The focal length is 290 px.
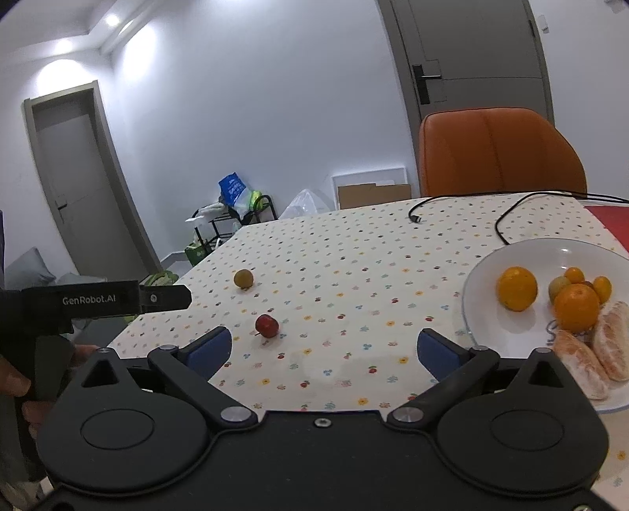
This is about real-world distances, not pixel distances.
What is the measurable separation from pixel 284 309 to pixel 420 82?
1.55 m

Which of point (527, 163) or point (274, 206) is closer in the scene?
point (527, 163)

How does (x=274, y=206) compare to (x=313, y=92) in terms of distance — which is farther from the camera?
(x=274, y=206)

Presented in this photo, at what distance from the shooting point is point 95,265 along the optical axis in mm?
2039

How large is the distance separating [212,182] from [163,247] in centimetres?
101.5

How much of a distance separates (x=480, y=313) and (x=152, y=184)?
9.173ft

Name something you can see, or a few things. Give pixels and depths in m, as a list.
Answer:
- white plate [483, 271]: 0.240 m

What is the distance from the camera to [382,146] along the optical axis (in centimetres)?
160.7

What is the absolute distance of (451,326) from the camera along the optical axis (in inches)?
9.48

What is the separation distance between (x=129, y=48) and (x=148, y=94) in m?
0.59

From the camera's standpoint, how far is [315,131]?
66.28 inches

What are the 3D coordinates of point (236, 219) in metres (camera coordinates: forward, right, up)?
(2.030, -0.622, 0.293)

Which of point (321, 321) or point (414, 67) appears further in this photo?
point (414, 67)

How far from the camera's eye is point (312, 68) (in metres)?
1.48

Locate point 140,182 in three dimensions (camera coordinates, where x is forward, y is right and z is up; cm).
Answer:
(233.4, -173.1, 73.6)

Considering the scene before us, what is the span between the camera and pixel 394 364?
0.734 feet

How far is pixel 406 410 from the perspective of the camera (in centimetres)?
5.8

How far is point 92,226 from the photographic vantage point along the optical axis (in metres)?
2.02
